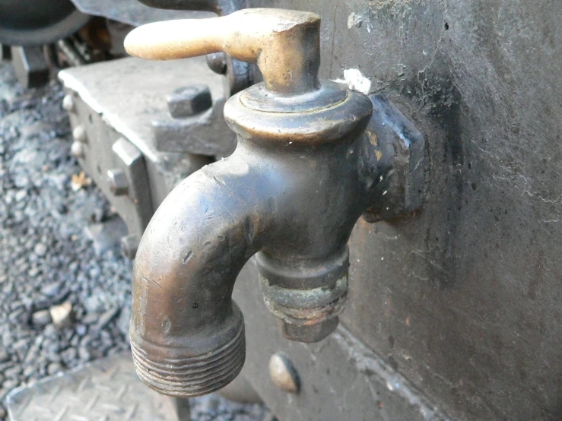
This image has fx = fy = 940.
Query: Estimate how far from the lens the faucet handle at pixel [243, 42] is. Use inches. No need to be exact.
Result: ~11 inches
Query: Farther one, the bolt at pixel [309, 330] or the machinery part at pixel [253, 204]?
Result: The bolt
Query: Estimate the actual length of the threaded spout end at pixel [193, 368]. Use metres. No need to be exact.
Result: ~0.03 metres
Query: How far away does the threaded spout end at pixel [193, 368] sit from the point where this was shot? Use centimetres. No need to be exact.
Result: ~30 centimetres
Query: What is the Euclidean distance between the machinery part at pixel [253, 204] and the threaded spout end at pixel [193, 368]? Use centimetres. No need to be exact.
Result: ~6 centimetres
